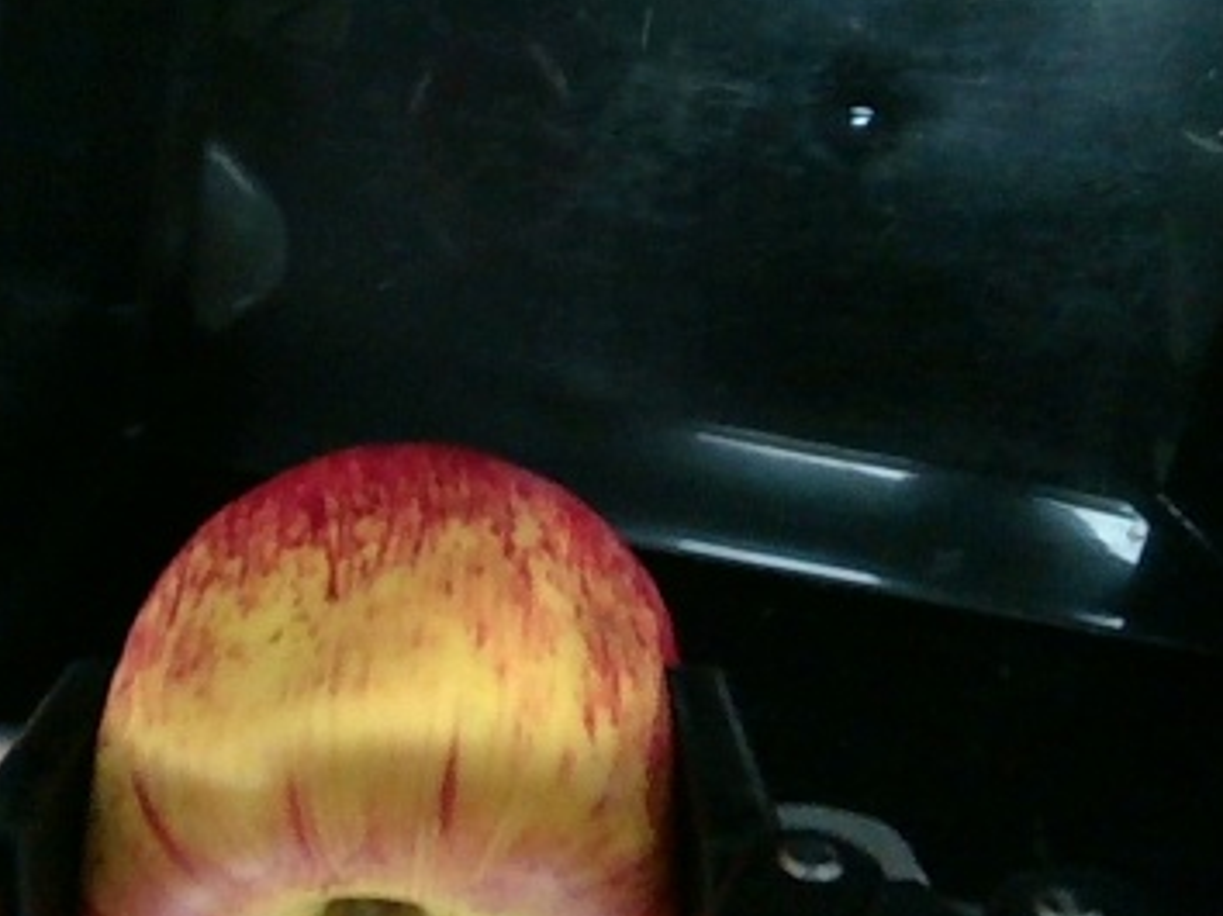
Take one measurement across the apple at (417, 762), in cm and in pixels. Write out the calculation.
Actual span ~ 5.6 cm
Endpoints: (98, 762), (671, 762)
Span in the image = 671 - 98 = 573 px
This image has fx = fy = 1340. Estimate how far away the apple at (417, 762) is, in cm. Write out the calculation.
Distance = focal length * actual span / span in the image = 1340 * 5.6 / 573 = 13.1 cm
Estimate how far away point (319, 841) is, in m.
0.12
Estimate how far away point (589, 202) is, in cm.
30.1
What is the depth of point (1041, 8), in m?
0.28
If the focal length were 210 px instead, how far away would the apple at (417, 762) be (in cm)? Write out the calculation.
Distance = focal length * actual span / span in the image = 210 * 5.6 / 573 = 2.1 cm
